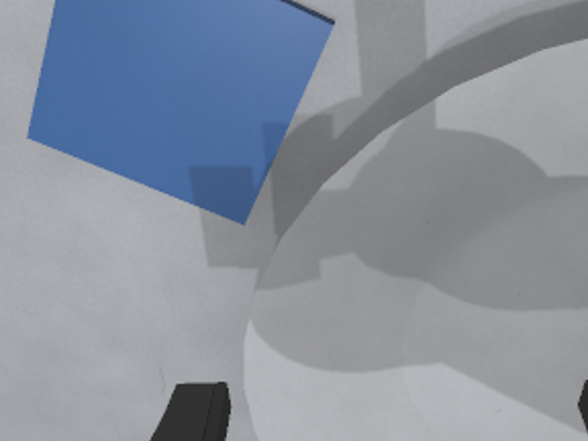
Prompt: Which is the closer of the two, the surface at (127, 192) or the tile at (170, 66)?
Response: tile at (170, 66)

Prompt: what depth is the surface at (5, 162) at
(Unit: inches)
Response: 6.8

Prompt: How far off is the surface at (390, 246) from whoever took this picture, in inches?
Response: 6.3

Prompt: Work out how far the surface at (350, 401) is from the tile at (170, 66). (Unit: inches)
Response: 4.3

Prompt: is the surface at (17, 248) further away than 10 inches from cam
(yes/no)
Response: no

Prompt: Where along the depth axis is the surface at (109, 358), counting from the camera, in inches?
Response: 8.2

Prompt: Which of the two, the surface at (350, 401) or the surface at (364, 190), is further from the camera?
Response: surface at (350, 401)

